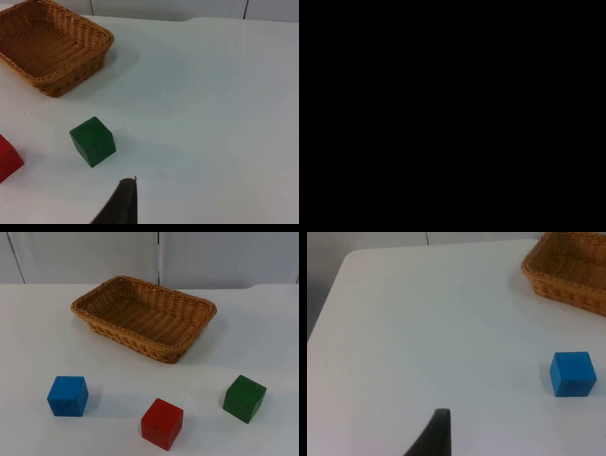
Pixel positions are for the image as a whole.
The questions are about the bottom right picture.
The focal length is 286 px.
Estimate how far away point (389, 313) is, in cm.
58.8
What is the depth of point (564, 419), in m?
0.418
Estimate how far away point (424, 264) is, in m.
0.693
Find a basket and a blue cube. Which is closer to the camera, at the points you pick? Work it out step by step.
Basket: at (568, 283), depth ≈ 51.3 cm
Blue cube: at (572, 374), depth ≈ 40.8 cm
Depths: 40.8 < 51.3
Answer: blue cube
